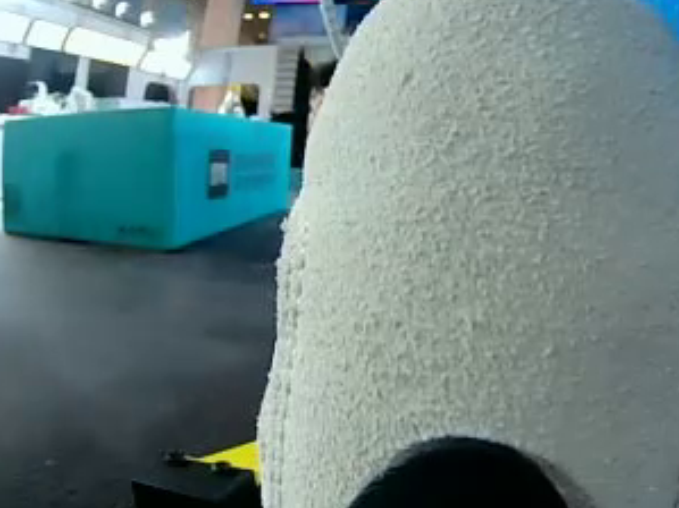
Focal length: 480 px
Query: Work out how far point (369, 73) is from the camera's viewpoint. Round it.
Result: approximately 6 cm
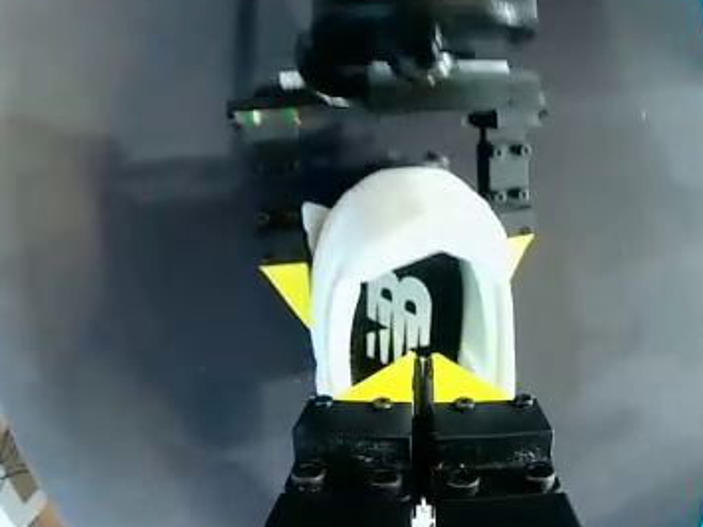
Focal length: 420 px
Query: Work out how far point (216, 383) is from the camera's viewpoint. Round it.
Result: approximately 24 cm
